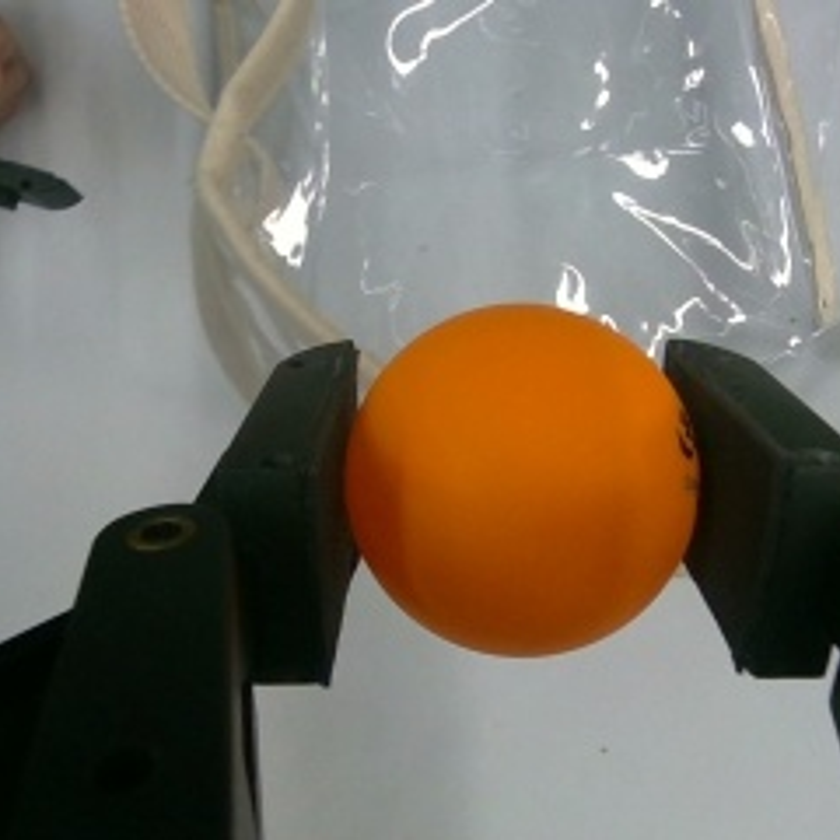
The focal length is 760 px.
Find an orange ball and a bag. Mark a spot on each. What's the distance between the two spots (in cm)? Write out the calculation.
Orange ball: at (523, 474), depth ≈ 8.5 cm
Bag: at (817, 183), depth ≈ 32.5 cm
Difference across the image ≈ 18.2 cm
Depth difference = 32.5 - 8.5 = 24.0 cm
Straight-line distance = √(difference across the image² + depth difference²) = √(18.2² + 24.0²) = 30.1 cm
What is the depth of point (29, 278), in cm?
34.8
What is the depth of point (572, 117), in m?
0.337
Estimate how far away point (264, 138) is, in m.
0.348
